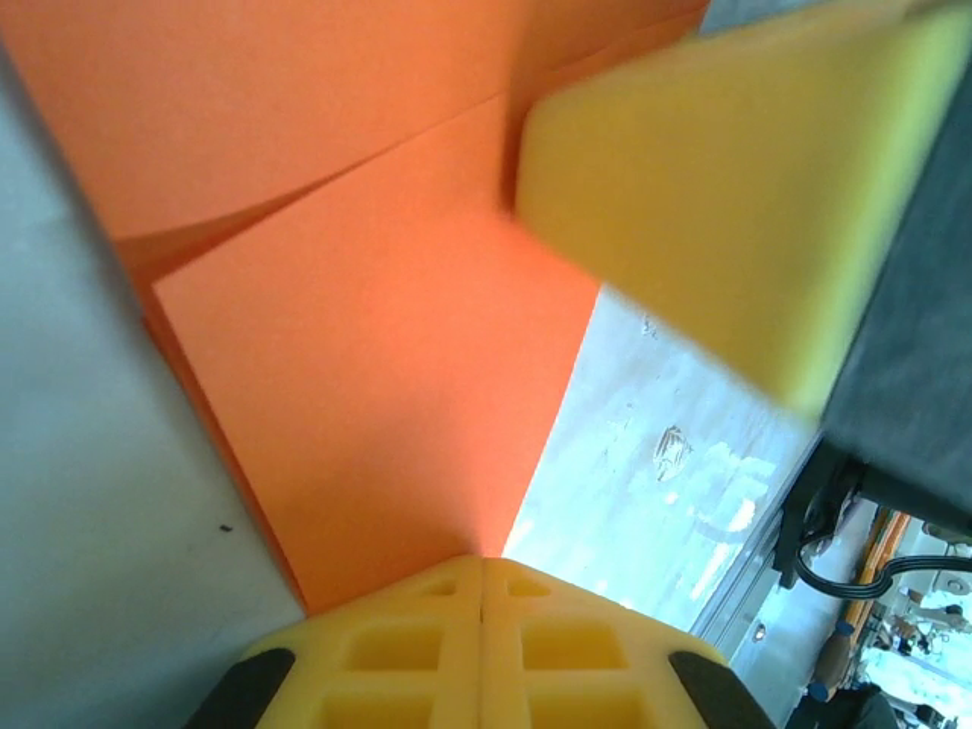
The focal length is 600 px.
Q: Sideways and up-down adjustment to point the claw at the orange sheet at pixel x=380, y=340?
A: Left 1.1 cm, up 4.6 cm
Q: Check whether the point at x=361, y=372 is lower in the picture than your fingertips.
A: No
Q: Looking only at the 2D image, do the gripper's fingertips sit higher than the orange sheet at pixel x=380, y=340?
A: No
